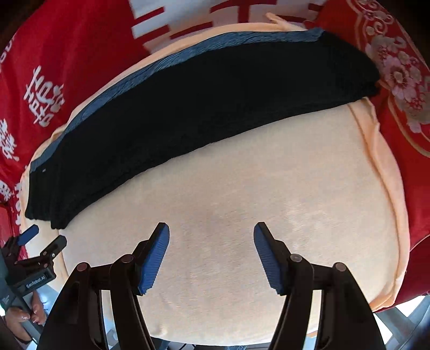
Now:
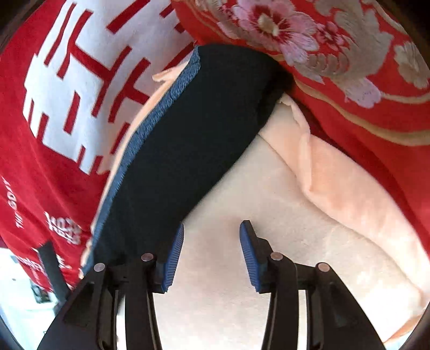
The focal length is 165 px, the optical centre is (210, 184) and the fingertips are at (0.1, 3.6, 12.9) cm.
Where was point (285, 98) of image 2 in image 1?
[369, 100]
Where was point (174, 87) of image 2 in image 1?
[281, 34]
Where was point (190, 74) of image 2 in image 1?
[303, 37]
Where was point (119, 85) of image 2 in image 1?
out of view
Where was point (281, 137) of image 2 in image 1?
[362, 117]
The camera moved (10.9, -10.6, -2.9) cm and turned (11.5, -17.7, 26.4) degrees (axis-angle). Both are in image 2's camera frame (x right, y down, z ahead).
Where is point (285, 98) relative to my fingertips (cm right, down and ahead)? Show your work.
In image 1: (369, 100)
Lens distortion: too large to triangulate
Depth by eye ≈ 11.3 cm
Right of the camera ≈ 6.3 cm
Down from the camera ≈ -7.1 cm
From the fingertips = (right, down, depth) − fingertips = (6.3, -7.1, 11.3) − (0.1, 3.6, 12.9) = (6.2, -10.7, -1.6) cm
Would closing now pinch that exact spot? no
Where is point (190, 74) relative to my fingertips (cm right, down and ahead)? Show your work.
In image 1: (303, 37)
Lens distortion: too large to triangulate
Depth by eye ≈ 17.8 cm
Right of the camera ≈ -2.6 cm
Down from the camera ≈ -14.2 cm
From the fingertips = (right, down, depth) − fingertips = (-2.6, -14.2, 17.8) − (0.1, 3.6, 12.9) = (-2.7, -17.8, 4.9) cm
Would closing now pinch that exact spot? no
